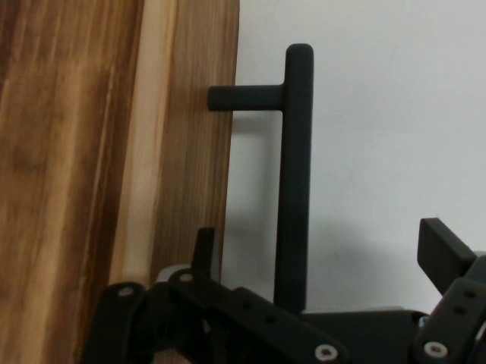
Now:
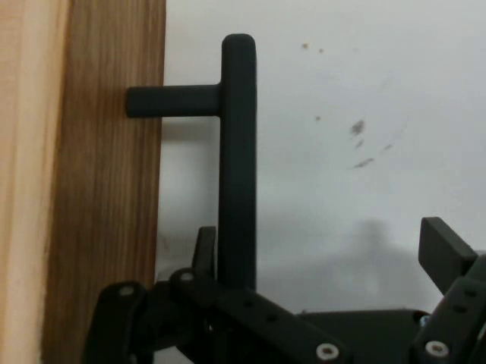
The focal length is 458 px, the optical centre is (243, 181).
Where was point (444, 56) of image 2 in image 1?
out of view
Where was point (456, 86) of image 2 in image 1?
out of view
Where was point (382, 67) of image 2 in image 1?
out of view
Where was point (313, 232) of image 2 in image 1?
out of view
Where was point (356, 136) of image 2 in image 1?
out of view
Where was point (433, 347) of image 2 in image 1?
on the gripper
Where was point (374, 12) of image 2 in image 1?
out of view
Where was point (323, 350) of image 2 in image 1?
on the gripper
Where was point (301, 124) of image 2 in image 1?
out of view
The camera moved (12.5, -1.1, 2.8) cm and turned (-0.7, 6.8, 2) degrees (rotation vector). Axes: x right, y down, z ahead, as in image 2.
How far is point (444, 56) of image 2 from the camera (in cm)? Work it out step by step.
Same point in image 1: out of view, so can't triangulate
Depth by eye ~ 24.4 cm
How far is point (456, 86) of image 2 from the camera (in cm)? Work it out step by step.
Same point in image 1: out of view, so can't triangulate
Depth by eye ~ 24.0 cm
